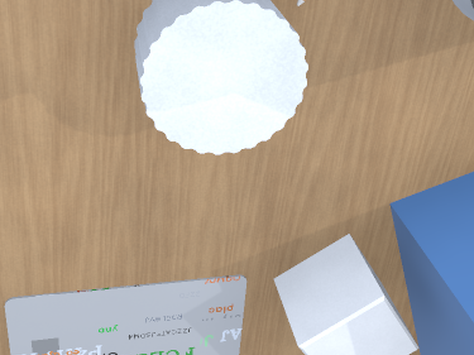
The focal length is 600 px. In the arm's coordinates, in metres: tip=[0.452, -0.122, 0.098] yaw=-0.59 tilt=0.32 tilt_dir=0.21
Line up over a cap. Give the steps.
Cap: at (218, 65)
Going straight down, the gripper lands at: (169, 41)
Offset right in the image ~ 0.012 m
Offset up in the image ~ -0.007 m
Image right, in the arm's axes = (cos(yaw), sin(yaw)) = (cos(-0.59), sin(-0.59)) = (0.831, -0.556)
Image up, in the arm's axes = (-sin(yaw), cos(yaw)) = (0.556, 0.831)
Move = offset right * image right + offset up * image up = 0.012 * (0.831, -0.556) + (-0.007) * (0.556, 0.831) = (0.006, -0.012) m
New position = tip + move = (0.452, -0.122) + (0.006, -0.012) = (0.458, -0.134) m
Length of the move = sqrt(0.006**2 + (-0.012)**2) = 0.013 m
Lined up before moving (within 0.02 m)? 0.013 < 0.02, so yes
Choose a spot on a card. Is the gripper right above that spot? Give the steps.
Card: at (125, 336)
Going straight down, the gripper lands at: (169, 41)
Offset right in the image ~ -0.021 m
Offset up in the image ~ -0.128 m
Image right, in the arm's axes = (cos(yaw), sin(yaw)) = (cos(-0.59), sin(-0.59)) = (0.831, -0.556)
Image up, in the arm's axes = (-sin(yaw), cos(yaw)) = (0.556, 0.831)
Move = offset right * image right + offset up * image up = -0.021 * (0.831, -0.556) + (-0.128) * (0.556, 0.831) = (-0.089, -0.095) m
New position = tip + move = (0.452, -0.122) + (-0.089, -0.095) = (0.363, -0.217) m
Length of the move = sqrt((-0.089)**2 + (-0.095)**2) = 0.130 m
Lined up (within 0.02 m)? 0.130 >= 0.02, so no
